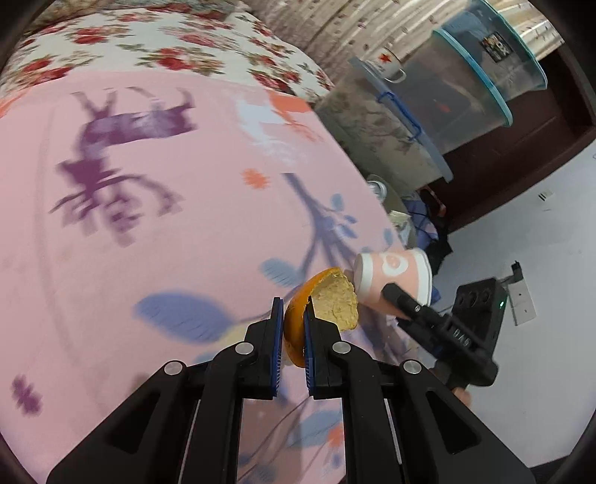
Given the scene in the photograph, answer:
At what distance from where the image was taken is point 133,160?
0.524ft

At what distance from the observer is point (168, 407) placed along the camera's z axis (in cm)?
4.6

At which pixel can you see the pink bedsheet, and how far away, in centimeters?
(149,223), 15.0 centimeters

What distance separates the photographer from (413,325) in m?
0.246

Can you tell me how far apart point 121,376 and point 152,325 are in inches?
1.69

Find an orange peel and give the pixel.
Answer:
(327, 305)

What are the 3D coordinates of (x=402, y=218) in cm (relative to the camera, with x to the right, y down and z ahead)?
(28.1, -8.1, 53.2)

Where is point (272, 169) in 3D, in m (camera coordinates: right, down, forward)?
(-0.025, -0.103, 0.276)

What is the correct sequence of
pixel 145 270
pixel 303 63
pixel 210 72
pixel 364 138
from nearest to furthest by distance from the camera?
pixel 145 270 → pixel 210 72 → pixel 364 138 → pixel 303 63

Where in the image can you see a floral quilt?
(168, 41)

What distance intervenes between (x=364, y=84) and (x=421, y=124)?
0.694 ft

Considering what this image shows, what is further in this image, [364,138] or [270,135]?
[364,138]

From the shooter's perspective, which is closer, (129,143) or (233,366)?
(233,366)

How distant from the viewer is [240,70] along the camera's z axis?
519 mm

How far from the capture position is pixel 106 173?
13.7 centimetres

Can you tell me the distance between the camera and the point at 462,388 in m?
0.171

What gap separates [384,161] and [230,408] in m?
0.701

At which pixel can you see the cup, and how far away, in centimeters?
[394, 276], 20.9 centimeters

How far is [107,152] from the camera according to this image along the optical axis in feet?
0.468

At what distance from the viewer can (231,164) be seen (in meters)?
0.235
